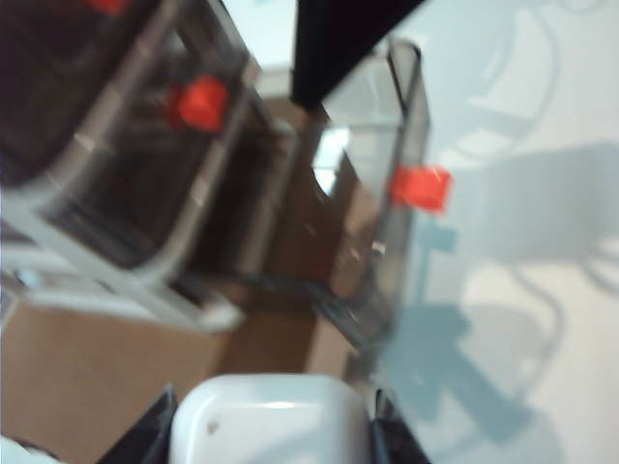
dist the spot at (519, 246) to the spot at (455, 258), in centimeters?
4.0
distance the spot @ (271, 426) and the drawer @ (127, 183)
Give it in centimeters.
11.9
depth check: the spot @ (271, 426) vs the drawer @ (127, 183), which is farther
drawer
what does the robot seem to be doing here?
opening or closing a small drawer
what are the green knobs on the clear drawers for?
the knobs are red, not green
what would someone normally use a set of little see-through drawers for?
storing small items
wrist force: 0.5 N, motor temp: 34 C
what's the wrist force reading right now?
0.5 N
